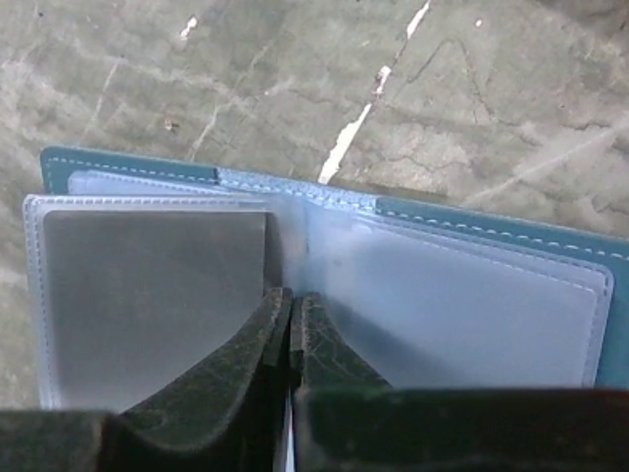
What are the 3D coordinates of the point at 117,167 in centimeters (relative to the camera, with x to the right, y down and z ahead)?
(-5.4, -1.9, 17.3)

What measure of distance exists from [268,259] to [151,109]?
50mm

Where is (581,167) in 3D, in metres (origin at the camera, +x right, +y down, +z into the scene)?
(0.050, -0.013, 0.116)

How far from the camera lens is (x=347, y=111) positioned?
13.6cm

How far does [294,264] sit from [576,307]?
64 mm

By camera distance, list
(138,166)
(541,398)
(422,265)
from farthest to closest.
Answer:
(138,166) > (422,265) > (541,398)

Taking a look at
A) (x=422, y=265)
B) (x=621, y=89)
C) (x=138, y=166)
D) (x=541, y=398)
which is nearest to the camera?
(x=541, y=398)

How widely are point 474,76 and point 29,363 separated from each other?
0.610 ft

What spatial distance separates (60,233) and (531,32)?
109 millimetres

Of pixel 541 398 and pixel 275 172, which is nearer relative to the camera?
pixel 541 398

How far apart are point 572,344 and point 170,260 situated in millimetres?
91

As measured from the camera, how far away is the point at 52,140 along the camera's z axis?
18.6 cm

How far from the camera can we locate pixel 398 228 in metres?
0.138

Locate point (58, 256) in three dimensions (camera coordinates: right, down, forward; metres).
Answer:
(-0.059, 0.005, 0.147)

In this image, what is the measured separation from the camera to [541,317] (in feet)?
0.424

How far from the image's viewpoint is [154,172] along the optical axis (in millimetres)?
167

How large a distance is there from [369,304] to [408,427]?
113 millimetres

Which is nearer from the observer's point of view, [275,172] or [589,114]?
[589,114]

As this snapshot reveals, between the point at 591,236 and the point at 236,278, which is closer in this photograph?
the point at 591,236

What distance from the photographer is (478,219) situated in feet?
0.422

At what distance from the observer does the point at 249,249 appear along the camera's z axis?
0.152 meters

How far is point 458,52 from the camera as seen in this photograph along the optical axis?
0.121 meters

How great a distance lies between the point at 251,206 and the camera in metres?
0.150
